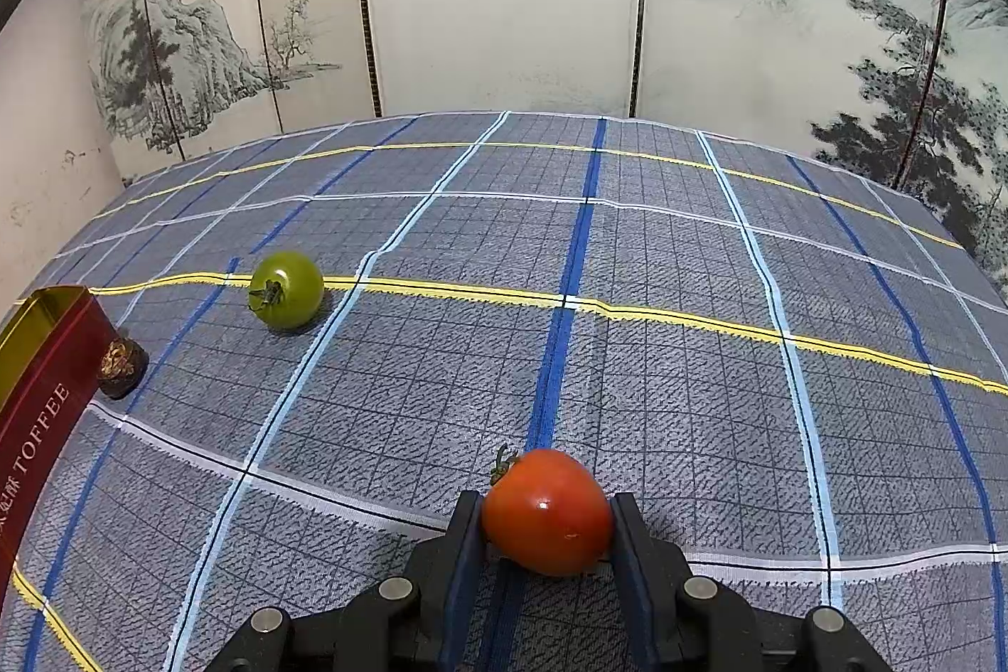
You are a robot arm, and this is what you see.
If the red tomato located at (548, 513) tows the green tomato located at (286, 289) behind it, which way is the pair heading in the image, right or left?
Right.
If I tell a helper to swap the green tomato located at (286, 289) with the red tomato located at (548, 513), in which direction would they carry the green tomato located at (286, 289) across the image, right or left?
Right.
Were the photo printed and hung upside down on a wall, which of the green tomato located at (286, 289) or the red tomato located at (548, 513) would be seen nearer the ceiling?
The red tomato.
